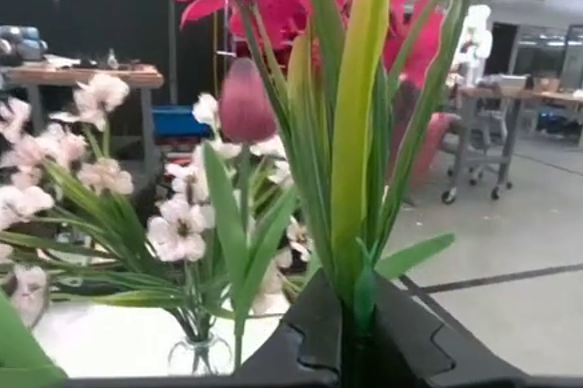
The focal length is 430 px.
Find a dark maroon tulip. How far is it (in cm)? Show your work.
Pixel: (248, 126)
Opposite edges: (237, 59), (251, 142)
Span in the image = √((251 - 237)² + (142 - 59)²) = 84 px
Actual span ≈ 4.7 cm
Depth = focal length × actual span / span in the image = 430 × 4.7 / 84 = 24.1 cm
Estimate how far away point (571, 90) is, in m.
4.75
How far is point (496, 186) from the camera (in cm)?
382.7
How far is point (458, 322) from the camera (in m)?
2.03
